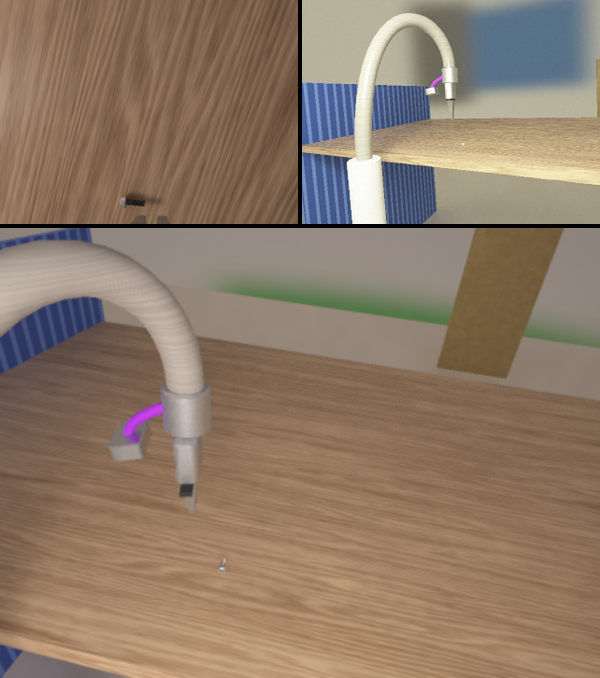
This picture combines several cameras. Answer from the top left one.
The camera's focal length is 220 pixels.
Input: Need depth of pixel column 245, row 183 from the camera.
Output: About 196 mm.
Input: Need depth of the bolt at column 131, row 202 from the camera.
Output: About 204 mm.
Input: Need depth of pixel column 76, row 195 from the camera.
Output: About 219 mm.
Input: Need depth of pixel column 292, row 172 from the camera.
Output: About 189 mm.
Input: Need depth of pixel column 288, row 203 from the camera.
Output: About 194 mm.
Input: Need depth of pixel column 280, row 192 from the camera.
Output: About 193 mm.
